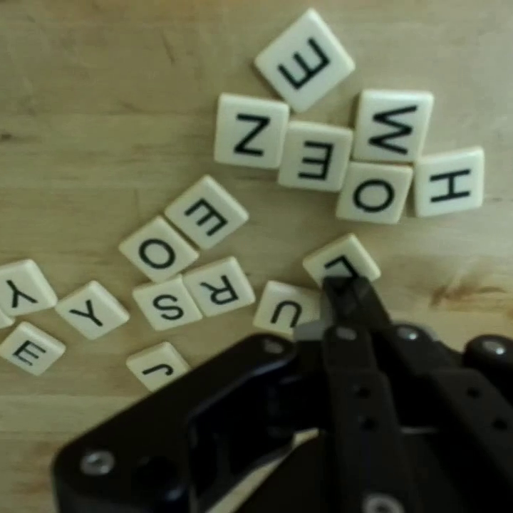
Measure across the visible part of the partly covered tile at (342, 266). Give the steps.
Real span ≈ 1.9 cm
Opposite edges: (315, 281), (368, 253)
Span in pixels = √((368 - 315)² + (281 - 253)²) = 60 px
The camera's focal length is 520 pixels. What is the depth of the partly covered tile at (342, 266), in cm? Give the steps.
Distance = focal length · real span / span in pixels = 520 · 1.9 / 60 = 16.5 cm
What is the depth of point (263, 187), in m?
0.15
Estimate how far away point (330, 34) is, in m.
0.13
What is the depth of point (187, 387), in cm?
10.5
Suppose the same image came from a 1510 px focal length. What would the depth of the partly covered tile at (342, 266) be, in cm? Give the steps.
Distance = focal length · real span / span in pixels = 1510 · 1.9 / 60 = 47.8 cm
